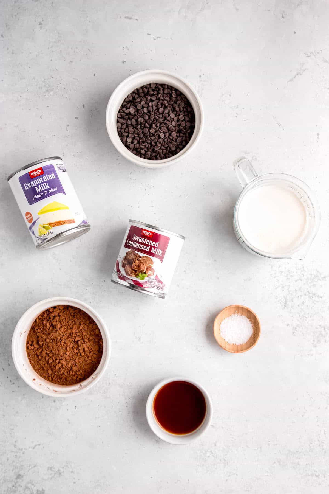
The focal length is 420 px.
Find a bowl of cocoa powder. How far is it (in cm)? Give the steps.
Location: (61, 346)
Opposite edges: (54, 298), (67, 395)
Span in pixels = √((67 - 54)² + (395 - 298)²) = 98 px
Actual span ≈ 12.4 cm
Distance = focal length × actual span / span in pixels = 420 × 12.4 / 98 = 53.1 cm
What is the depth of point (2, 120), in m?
0.58
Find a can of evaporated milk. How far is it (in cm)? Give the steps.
Location: (48, 202)
Opposite edges: (30, 163), (66, 241)
Span in pixels = √((66 - 30)² + (241 - 163)²) = 86 px
Actual span ≈ 10.2 cm
Distance = focal length × actual span / span in pixels = 420 × 10.2 / 86 = 49.8 cm
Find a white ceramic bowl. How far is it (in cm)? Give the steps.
Location: (23, 354)
Opposite edges: (30, 308), (79, 392)
Span in pixels = √((79 - 30)² + (392 - 308)²) = 97 px
Actual span ≈ 12.1 cm
Distance = focal length × actual span / span in pixels = 420 × 12.1 / 97 = 52.4 cm
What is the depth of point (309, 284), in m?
0.59
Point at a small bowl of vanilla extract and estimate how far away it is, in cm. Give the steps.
Location: (178, 410)
Opposite edges: (164, 380), (193, 440)
Span in pixels = √((193 - 164)² + (440 - 380)²) = 67 px
Actual span ≈ 8.8 cm
Distance = focal length × actual span / span in pixels = 420 × 8.8 / 67 = 55.2 cm
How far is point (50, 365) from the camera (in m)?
0.53
